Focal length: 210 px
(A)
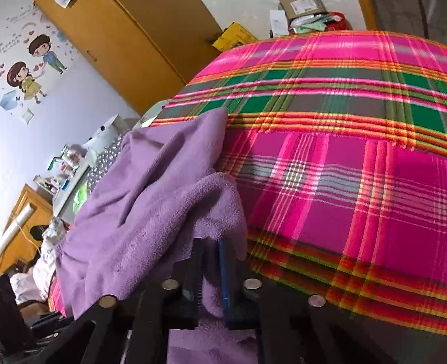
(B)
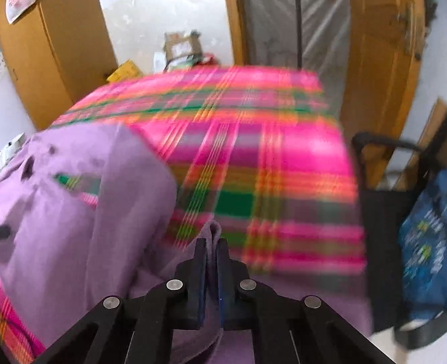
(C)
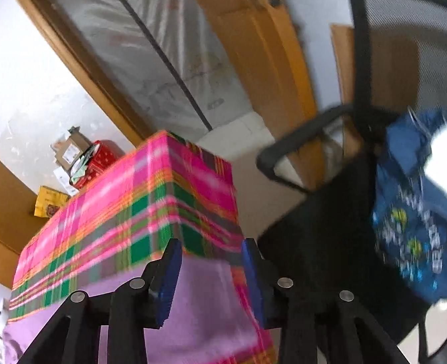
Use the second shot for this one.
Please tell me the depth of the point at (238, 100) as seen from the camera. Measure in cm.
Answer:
about 34.9 centimetres
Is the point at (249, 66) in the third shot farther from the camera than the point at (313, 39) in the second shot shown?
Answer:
no
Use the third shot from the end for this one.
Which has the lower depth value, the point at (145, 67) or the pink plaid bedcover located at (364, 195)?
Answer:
the pink plaid bedcover located at (364, 195)
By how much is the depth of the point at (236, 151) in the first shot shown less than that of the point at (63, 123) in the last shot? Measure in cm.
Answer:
73.2 centimetres
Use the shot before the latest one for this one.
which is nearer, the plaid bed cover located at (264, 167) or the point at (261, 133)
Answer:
the plaid bed cover located at (264, 167)
